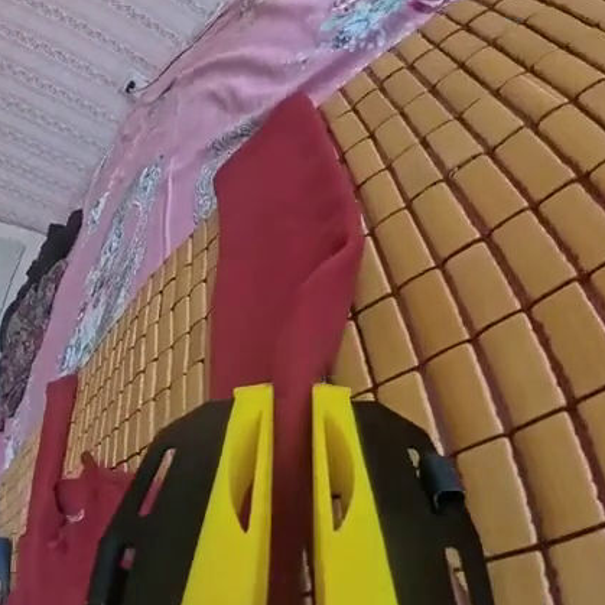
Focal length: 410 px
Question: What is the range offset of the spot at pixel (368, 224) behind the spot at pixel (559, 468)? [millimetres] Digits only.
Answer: 107

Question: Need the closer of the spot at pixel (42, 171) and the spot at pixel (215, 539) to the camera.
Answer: spot at pixel (215, 539)

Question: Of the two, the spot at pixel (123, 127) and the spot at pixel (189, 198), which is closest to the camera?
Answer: spot at pixel (189, 198)

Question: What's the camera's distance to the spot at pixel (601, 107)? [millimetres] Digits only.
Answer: 141

